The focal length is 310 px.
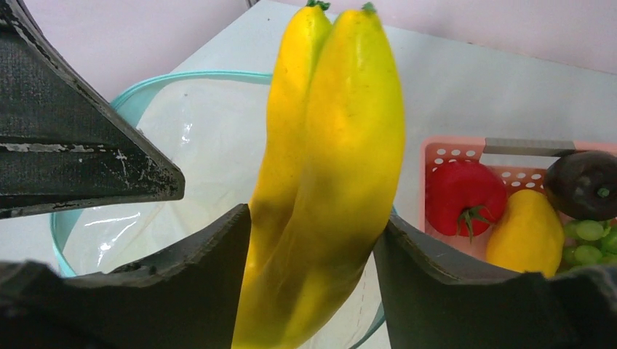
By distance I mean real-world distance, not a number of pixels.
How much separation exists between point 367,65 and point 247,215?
8.3 cm

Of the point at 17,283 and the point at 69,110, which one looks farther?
the point at 69,110

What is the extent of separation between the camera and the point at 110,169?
125mm

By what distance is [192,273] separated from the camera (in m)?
0.08

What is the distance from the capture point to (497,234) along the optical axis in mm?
305

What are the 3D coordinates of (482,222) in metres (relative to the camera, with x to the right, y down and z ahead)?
(0.171, 0.046, 0.311)

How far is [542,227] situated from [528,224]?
1.1 cm

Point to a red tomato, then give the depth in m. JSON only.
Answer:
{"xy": [466, 195], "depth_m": 0.306}

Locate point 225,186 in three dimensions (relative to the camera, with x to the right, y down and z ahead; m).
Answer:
(-0.121, 0.015, 0.441)

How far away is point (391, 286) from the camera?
4.37 inches

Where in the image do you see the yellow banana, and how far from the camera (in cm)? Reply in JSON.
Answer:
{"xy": [335, 145], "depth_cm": 9.4}

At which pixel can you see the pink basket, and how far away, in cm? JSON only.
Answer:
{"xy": [451, 149], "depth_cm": 33.4}

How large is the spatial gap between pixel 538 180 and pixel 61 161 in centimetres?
38.9

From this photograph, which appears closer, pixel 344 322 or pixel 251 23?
pixel 344 322

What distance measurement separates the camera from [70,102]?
0.11m

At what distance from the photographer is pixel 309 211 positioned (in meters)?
0.11

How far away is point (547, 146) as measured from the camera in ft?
0.99

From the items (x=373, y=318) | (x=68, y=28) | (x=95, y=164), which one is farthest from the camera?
(x=68, y=28)

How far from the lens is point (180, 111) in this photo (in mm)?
550

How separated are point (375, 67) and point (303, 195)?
49 mm
